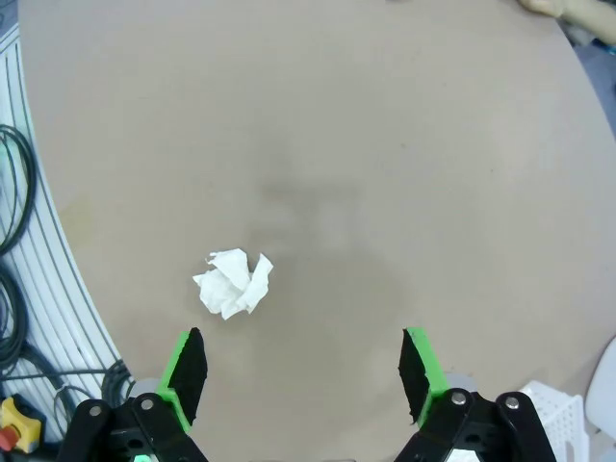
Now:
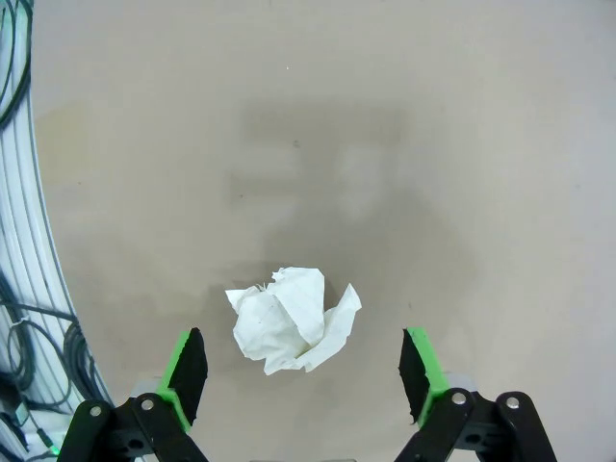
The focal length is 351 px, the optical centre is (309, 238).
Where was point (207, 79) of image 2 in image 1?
[155, 166]
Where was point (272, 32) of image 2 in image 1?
[182, 130]
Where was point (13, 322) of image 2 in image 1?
[57, 390]
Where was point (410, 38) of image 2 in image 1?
[256, 107]
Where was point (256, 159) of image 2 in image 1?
[191, 202]
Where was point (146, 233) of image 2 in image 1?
[142, 263]
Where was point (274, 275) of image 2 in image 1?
[211, 257]
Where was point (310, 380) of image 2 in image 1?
[262, 331]
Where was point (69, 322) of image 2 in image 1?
[103, 375]
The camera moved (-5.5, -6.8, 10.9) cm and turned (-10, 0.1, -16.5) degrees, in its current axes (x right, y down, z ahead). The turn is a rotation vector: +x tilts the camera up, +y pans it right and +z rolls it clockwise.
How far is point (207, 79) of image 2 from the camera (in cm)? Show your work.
Match in image 1: (155, 166)
Lens distortion: too large to triangulate
Estimated depth ≈ 15.6 cm
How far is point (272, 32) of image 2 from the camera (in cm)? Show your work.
Match in image 1: (182, 130)
Lens distortion: too large to triangulate
Estimated depth ≈ 15.0 cm
